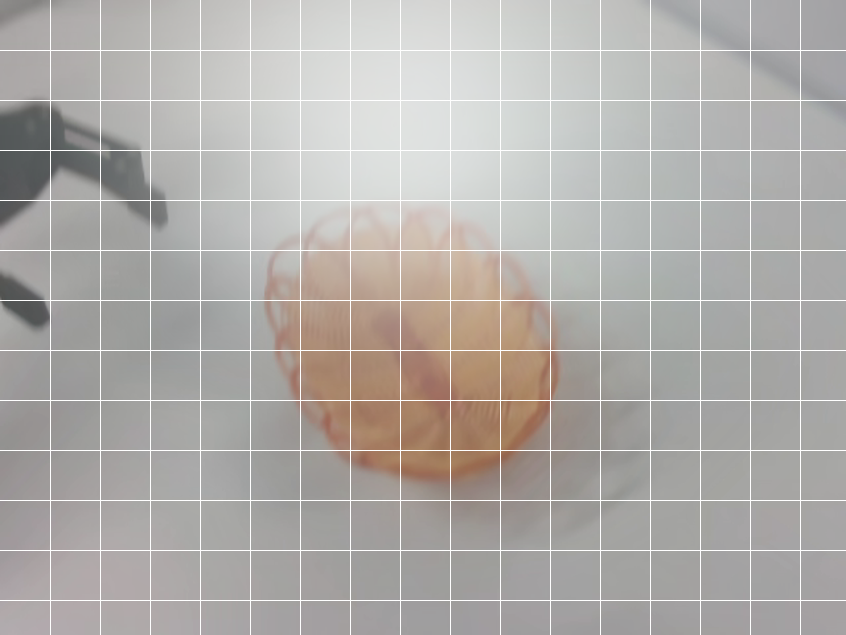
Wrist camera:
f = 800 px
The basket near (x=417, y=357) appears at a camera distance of 41.7 centimeters.
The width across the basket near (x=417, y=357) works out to 13.8 centimeters.
